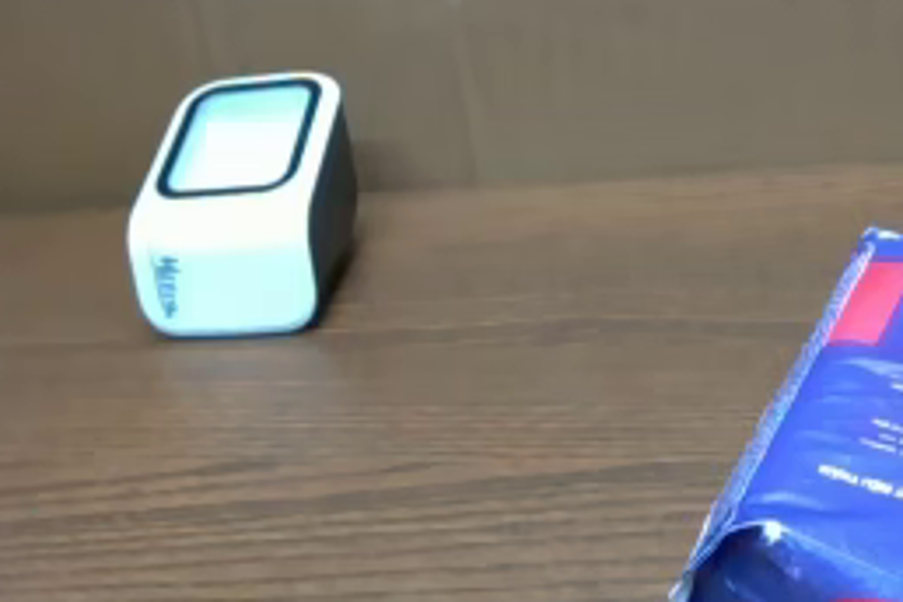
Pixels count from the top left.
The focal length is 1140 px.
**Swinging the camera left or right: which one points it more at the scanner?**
left

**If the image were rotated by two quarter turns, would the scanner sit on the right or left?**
right

